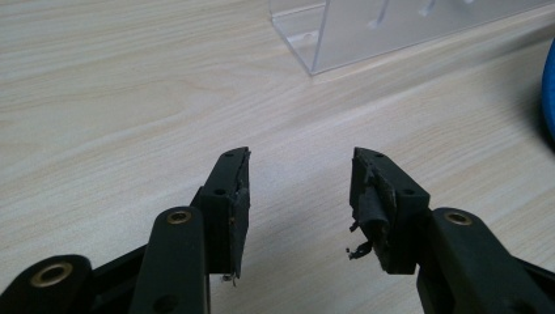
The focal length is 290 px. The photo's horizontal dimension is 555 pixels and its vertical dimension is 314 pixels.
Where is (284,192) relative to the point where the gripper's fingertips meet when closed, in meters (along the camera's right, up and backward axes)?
(-0.006, -0.010, -0.025)

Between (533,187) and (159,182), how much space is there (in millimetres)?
192

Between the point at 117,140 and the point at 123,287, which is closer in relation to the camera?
the point at 123,287

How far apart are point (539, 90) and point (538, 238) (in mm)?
110

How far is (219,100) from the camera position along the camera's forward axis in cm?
16.5

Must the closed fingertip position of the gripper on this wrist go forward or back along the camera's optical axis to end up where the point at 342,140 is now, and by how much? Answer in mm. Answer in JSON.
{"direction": "forward", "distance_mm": 43}

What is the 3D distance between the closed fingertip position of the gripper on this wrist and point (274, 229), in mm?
32

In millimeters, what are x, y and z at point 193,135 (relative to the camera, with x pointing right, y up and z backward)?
(-45, 12, -152)

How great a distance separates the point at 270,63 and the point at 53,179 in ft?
0.44

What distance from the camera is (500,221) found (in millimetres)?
137

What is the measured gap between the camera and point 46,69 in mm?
169

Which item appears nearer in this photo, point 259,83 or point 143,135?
point 143,135

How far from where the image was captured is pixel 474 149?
0.16 meters

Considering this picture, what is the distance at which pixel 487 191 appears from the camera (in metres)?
0.14

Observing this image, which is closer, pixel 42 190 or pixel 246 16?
pixel 42 190

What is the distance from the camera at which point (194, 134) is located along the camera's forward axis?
15.2cm

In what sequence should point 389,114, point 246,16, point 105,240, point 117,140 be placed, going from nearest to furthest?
point 105,240 → point 117,140 → point 389,114 → point 246,16

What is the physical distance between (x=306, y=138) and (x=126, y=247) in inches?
3.97

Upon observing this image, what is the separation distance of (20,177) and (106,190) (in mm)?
42

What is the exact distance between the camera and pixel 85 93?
0.16m

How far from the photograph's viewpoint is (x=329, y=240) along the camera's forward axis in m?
0.13

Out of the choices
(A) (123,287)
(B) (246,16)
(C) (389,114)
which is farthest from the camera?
(B) (246,16)

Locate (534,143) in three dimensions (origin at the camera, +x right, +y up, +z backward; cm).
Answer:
(14.9, 0.8, -16.4)

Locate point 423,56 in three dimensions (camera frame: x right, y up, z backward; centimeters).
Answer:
(10.1, 7.0, -19.6)

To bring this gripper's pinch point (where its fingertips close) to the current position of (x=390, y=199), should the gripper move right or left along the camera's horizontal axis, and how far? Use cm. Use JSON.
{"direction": "right", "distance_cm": 2.1}

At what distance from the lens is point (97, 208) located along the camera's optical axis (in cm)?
12.8

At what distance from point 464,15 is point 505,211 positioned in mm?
139
